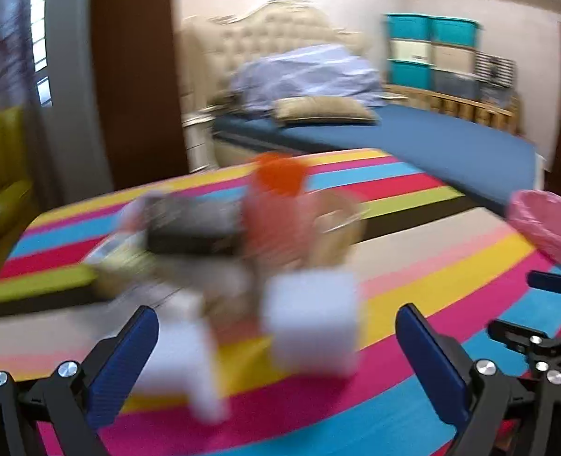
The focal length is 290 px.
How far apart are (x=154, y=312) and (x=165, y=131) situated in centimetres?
79.9

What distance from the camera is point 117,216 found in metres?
0.428

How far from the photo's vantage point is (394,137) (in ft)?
4.178

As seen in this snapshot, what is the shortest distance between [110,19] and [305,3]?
218.5cm

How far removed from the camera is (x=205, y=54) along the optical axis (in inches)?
66.78

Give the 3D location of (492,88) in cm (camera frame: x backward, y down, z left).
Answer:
(-221.7, -150.6, -230.1)

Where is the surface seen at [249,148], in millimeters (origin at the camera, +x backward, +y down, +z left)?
(-1686, -481, 186)

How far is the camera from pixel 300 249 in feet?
0.832

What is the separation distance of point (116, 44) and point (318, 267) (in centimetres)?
78.3

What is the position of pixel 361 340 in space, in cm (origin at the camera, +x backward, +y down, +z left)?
(-22.9, 9.7, -7.1)

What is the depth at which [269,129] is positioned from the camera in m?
1.504

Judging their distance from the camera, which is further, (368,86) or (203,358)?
(368,86)

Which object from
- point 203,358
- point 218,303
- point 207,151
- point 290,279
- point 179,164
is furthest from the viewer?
point 207,151

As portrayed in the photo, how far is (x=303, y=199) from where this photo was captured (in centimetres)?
24.1

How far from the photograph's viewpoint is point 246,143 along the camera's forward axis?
1.699m

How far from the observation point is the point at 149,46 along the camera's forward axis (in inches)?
24.85

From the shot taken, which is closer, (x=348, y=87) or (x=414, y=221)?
(x=414, y=221)

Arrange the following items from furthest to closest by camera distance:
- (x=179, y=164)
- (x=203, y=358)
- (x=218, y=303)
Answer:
(x=179, y=164) > (x=218, y=303) > (x=203, y=358)

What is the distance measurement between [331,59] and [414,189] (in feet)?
6.048

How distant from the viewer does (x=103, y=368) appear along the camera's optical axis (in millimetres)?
67

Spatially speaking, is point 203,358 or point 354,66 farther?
point 354,66

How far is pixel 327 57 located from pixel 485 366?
2.256 metres

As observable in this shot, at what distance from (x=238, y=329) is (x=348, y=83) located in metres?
2.092
